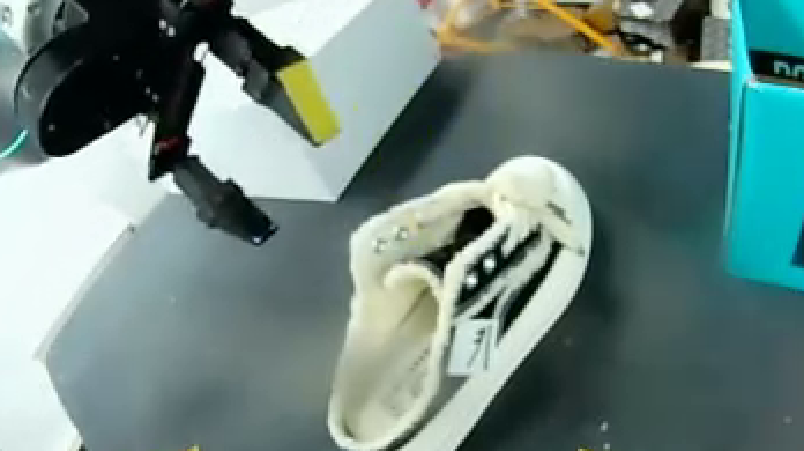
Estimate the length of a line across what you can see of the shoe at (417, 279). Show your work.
Physical size ≈ 13.1 cm
Opposite edges: (357, 233), (521, 361)
Size in the image = √((521 − 357)² + (361 − 233)²) = 208 px
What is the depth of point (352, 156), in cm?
52.7
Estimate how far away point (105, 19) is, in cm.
19.6
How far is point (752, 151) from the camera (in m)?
0.205
